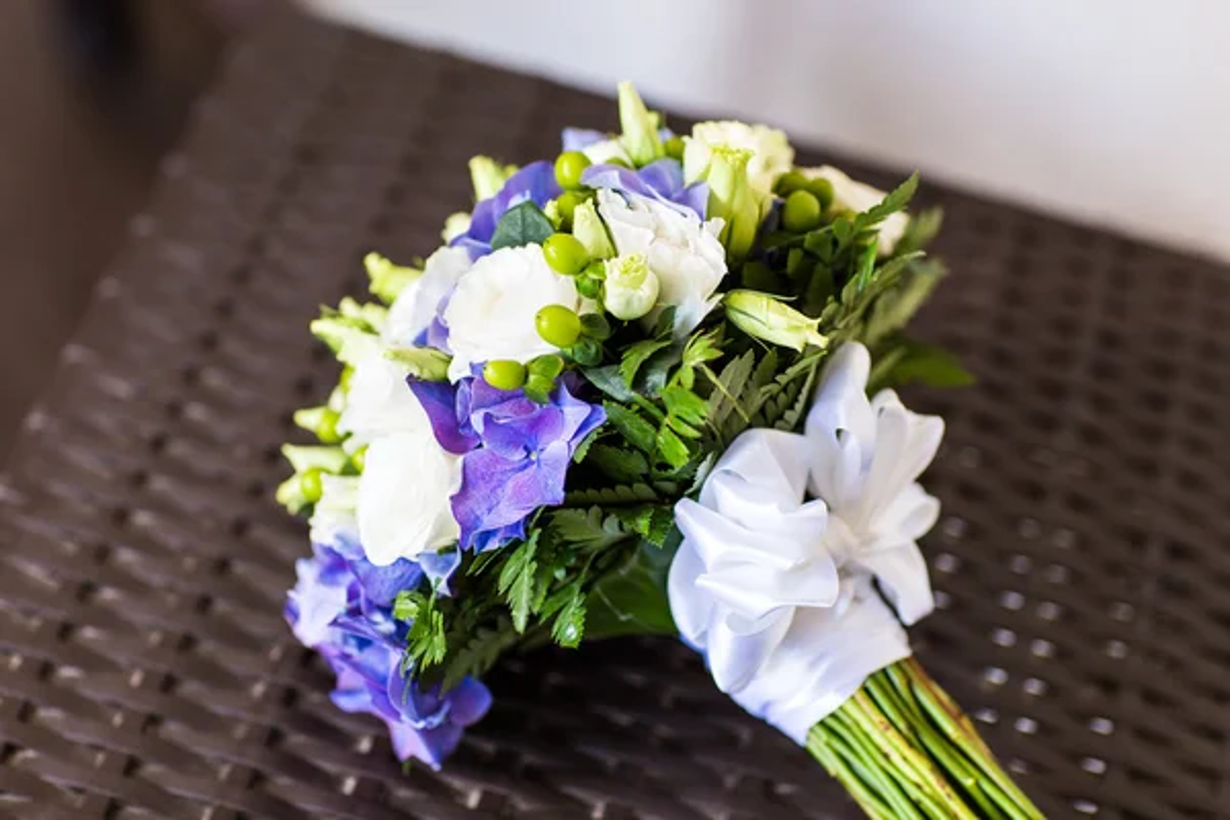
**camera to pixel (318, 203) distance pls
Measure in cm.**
87.8

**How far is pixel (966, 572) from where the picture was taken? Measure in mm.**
784

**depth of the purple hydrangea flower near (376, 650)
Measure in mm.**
683

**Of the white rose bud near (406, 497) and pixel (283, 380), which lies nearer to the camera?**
white rose bud near (406, 497)

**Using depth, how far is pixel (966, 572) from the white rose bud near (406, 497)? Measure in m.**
0.262

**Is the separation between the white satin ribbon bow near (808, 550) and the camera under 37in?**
yes

